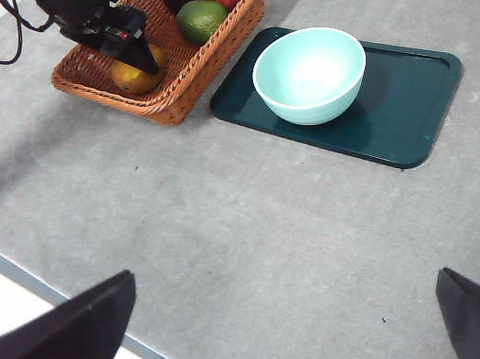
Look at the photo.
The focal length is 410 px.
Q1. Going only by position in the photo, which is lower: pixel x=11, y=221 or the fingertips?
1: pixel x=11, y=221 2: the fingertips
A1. 2

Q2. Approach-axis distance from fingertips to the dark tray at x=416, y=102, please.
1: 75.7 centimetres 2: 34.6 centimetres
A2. 2

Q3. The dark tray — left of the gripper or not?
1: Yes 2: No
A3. 2

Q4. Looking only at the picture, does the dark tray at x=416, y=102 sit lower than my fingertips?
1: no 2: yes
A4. 1

